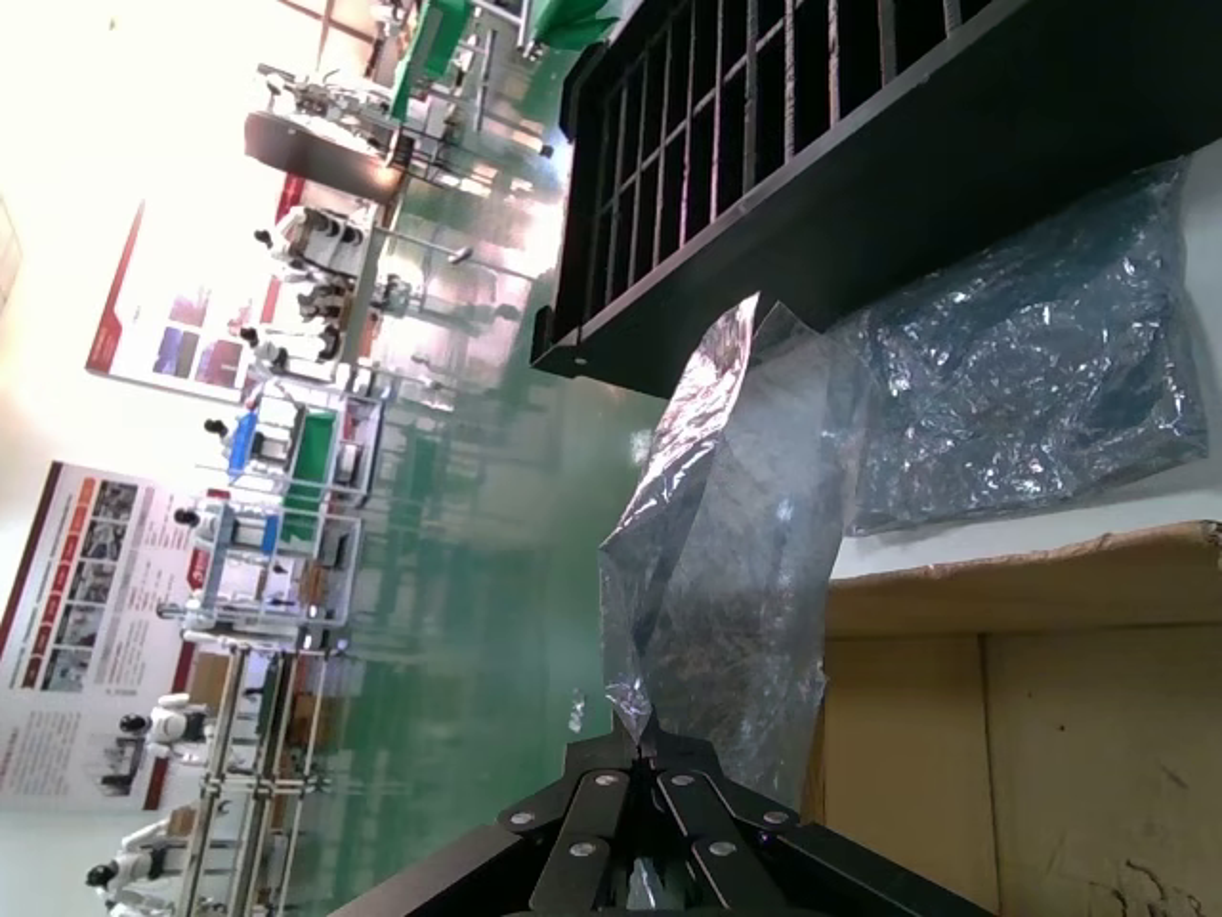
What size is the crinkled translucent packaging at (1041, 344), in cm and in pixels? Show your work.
Actual size ≈ 17.0 cm
Edges: (870, 368), (1184, 325)
Size in pixels = √((1184 - 870)² + (368 - 325)²) = 317 px
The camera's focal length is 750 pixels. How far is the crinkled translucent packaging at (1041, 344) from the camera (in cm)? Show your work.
Depth = focal length × actual size / size in pixels = 750 × 17.0 / 317 = 40.2 cm
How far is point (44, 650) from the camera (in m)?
6.278
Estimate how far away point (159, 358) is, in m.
6.955
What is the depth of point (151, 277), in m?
6.979
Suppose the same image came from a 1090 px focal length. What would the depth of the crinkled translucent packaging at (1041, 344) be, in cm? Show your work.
Depth = focal length × actual size / size in pixels = 1090 × 17.0 / 317 = 58.5 cm
